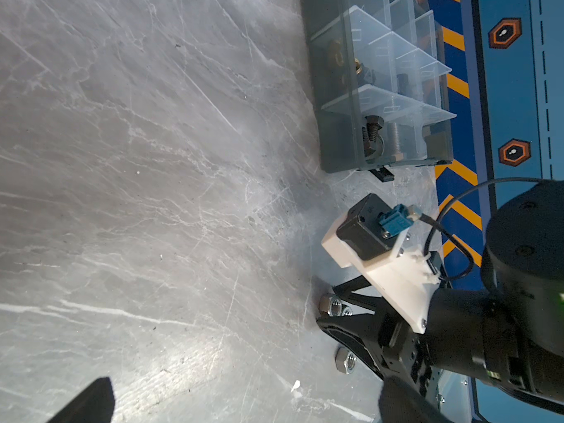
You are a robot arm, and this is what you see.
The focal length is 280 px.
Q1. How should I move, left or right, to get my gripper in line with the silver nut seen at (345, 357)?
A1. I'd say right.

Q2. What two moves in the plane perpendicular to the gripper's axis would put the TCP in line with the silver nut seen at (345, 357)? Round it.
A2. Go 4 inches to the right and 6 inches down.

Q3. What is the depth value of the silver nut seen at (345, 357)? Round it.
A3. That's 12 inches.

